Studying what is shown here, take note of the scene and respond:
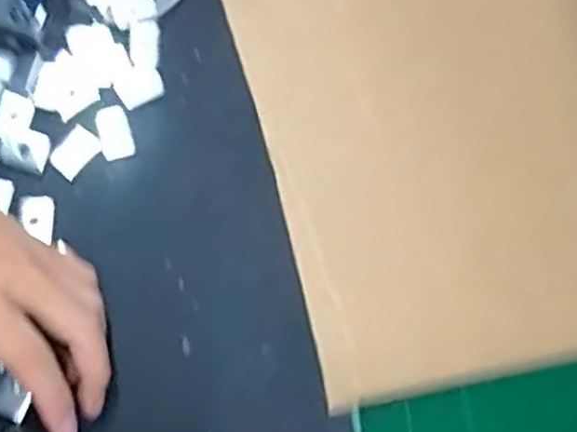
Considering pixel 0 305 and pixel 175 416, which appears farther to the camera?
pixel 175 416

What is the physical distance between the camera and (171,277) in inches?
15.87

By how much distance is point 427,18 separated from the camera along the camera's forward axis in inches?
19.57

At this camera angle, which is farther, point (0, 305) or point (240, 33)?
point (240, 33)

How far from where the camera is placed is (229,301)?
1.320 ft

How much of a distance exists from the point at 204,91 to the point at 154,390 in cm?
19.0

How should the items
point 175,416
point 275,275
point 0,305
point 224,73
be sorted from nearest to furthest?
1. point 0,305
2. point 175,416
3. point 275,275
4. point 224,73

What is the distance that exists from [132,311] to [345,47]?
22.3 cm

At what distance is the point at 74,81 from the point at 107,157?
5.4 cm

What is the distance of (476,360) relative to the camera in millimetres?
408

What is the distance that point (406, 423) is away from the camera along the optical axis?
410 millimetres

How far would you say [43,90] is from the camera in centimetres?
42.8

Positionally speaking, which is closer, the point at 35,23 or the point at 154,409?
the point at 154,409

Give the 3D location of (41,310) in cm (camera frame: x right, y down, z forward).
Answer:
(-11.9, 4.5, 33.2)

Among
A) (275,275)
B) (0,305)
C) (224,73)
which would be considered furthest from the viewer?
(224,73)

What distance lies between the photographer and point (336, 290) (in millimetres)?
411

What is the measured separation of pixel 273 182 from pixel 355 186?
5.0 centimetres

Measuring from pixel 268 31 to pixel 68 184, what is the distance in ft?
0.543

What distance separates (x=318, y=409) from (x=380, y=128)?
17.9 centimetres

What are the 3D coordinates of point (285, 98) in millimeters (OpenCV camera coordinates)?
(-3, -74, 459)

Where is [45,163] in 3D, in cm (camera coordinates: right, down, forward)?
(-14.6, -3.1, 41.8)

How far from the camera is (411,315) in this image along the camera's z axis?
0.412 meters

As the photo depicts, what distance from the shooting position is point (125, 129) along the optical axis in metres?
0.429
